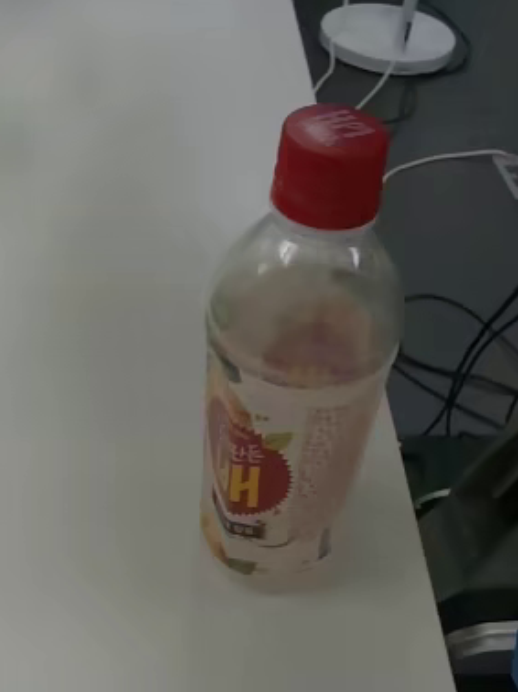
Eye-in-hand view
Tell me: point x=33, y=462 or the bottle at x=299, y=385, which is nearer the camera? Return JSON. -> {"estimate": "bottle at x=299, y=385"}
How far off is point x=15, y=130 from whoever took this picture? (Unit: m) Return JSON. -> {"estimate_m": 0.613}
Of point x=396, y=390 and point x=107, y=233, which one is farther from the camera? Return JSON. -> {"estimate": "point x=396, y=390"}
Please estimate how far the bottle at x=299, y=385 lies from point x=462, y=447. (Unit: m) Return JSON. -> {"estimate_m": 0.904}
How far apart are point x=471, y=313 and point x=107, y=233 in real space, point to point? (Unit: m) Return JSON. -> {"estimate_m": 1.280}
